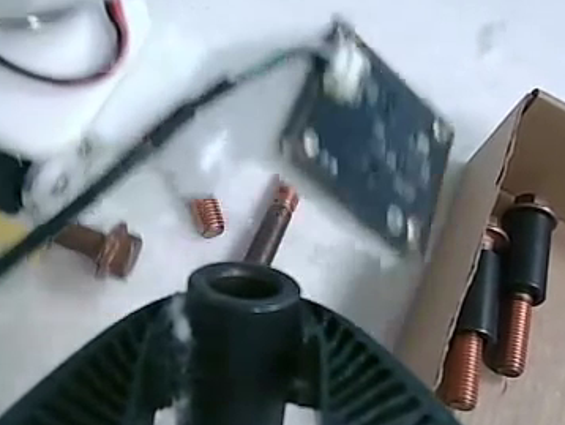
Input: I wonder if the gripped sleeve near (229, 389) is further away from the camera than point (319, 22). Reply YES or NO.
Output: NO
